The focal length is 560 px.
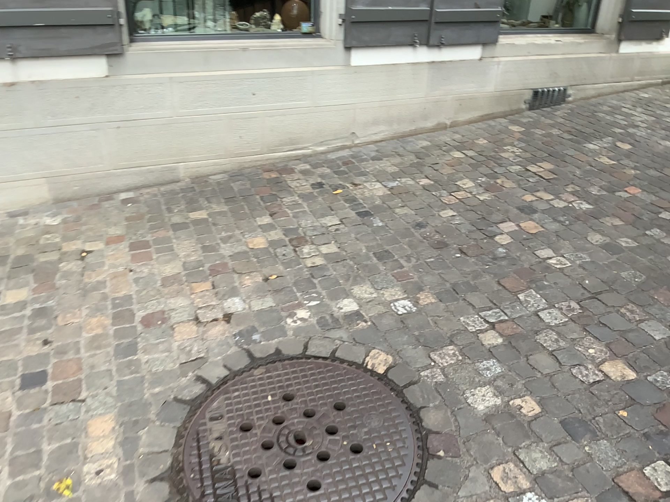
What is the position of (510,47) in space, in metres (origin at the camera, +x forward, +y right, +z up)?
(4.12, 1.33, 1.51)

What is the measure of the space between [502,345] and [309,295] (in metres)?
0.80

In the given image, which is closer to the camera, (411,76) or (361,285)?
(361,285)

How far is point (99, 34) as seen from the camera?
287cm

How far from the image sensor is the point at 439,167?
11.6 ft

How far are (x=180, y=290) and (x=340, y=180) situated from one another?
4.43 feet

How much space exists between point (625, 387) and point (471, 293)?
2.23 feet

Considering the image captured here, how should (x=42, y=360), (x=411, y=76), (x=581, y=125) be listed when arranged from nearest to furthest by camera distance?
(x=42, y=360) < (x=411, y=76) < (x=581, y=125)

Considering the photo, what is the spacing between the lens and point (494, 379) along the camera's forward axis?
74.8 inches

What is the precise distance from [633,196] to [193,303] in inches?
98.0

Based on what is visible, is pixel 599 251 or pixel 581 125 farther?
pixel 581 125

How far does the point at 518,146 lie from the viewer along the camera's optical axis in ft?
12.5

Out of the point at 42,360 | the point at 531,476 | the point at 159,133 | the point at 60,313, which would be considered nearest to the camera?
the point at 531,476

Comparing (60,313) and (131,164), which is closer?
(60,313)

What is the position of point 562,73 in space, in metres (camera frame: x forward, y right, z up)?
(4.47, 1.87, 1.43)

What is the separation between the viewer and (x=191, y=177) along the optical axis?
342 cm

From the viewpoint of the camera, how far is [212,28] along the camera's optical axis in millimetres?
3346

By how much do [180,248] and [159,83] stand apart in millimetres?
1059

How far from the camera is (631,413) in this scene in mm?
1770

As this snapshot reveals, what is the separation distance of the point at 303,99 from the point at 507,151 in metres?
1.40

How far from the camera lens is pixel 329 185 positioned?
3.31 metres

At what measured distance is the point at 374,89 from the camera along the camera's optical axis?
148 inches

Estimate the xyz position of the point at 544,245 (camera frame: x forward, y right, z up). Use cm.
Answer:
(267, 103, 3)
